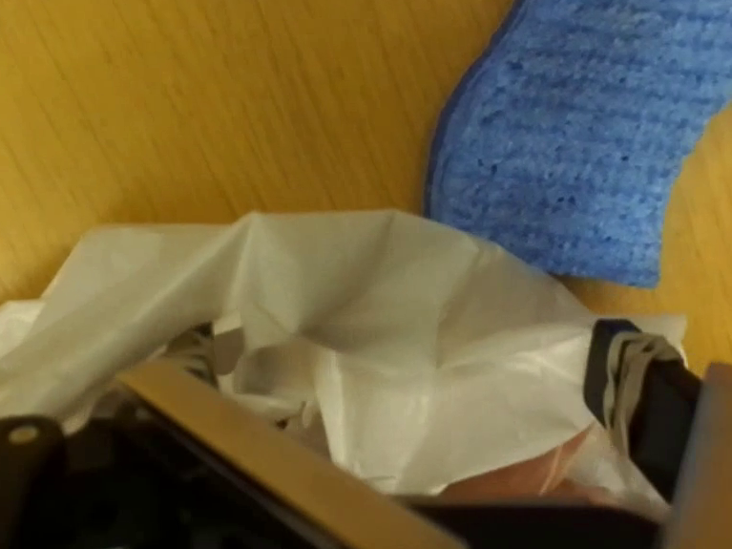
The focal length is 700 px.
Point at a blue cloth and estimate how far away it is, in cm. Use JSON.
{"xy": [612, 106], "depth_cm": 18.2}
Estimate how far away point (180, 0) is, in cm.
19.7
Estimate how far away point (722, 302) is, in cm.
21.8
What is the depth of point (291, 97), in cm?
20.4
